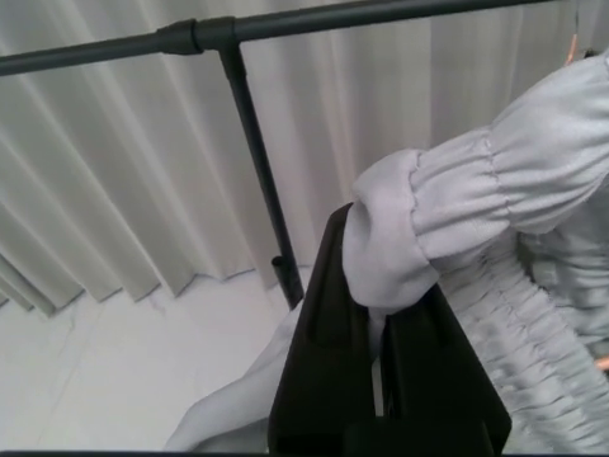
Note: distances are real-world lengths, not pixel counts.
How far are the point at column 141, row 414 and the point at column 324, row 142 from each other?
3.4 feet
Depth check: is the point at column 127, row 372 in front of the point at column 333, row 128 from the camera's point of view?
no
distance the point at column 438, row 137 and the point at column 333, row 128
1.0 feet
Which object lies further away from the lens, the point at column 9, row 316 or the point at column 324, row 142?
the point at column 9, row 316
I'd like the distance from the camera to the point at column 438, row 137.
3.8 feet
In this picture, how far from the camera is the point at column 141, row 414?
4.3 feet
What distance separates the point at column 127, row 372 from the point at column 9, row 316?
2.2 feet
